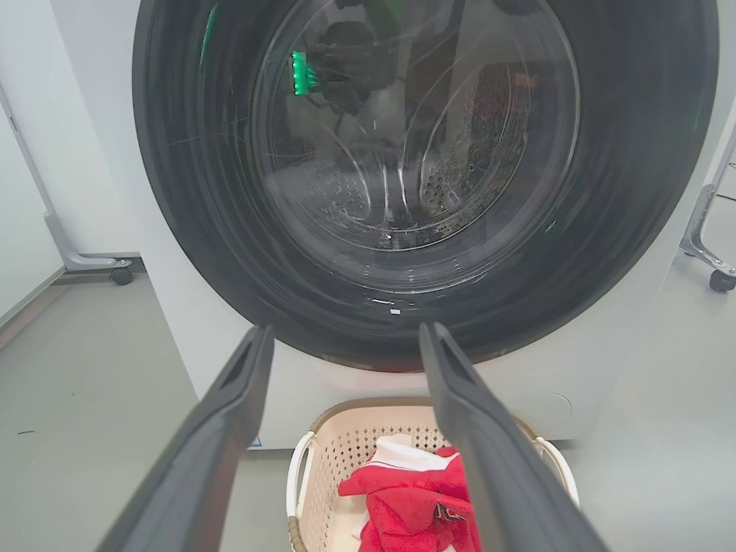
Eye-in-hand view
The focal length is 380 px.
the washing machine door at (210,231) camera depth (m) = 0.355
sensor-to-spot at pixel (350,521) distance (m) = 0.462
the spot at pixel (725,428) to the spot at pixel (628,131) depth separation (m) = 0.289
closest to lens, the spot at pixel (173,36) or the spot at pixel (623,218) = spot at pixel (173,36)
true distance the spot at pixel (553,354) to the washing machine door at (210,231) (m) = 0.419
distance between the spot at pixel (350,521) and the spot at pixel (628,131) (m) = 0.512
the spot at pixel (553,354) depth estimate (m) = 0.470
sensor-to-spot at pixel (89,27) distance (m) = 0.298
